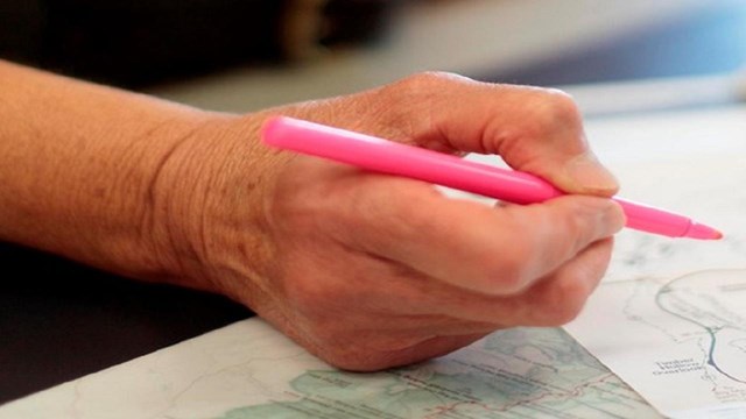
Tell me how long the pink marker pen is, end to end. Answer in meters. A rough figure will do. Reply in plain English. I make the pink marker pen about 0.14 m.
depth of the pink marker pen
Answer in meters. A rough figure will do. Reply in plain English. The depth is 0.49 m.
